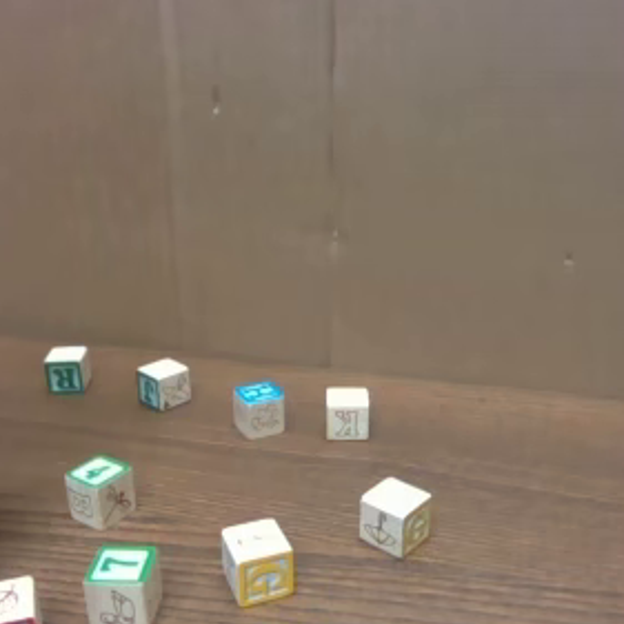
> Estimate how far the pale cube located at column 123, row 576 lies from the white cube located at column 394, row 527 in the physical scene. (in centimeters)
14.5 cm
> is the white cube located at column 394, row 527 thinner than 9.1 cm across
yep
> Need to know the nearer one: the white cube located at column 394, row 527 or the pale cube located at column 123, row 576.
the pale cube
